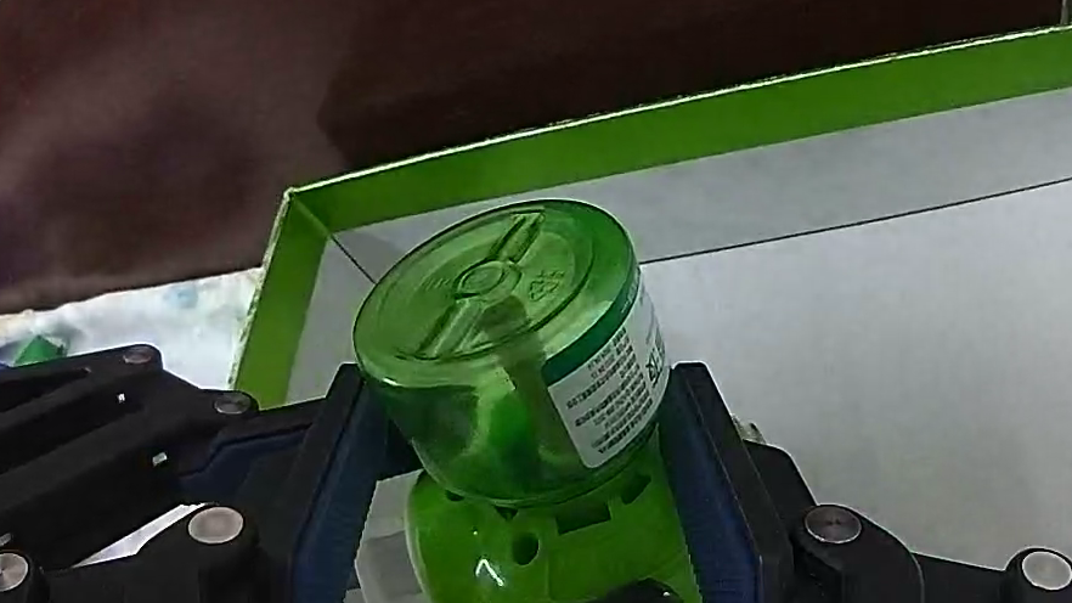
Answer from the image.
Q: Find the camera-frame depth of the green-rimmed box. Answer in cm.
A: roughly 18.5 centimetres
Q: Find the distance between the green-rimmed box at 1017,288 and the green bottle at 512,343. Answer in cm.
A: roughly 17.1 centimetres
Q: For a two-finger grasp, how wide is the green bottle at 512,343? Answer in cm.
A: roughly 4.0 centimetres
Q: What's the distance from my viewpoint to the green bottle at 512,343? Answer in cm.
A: roughly 9.8 centimetres
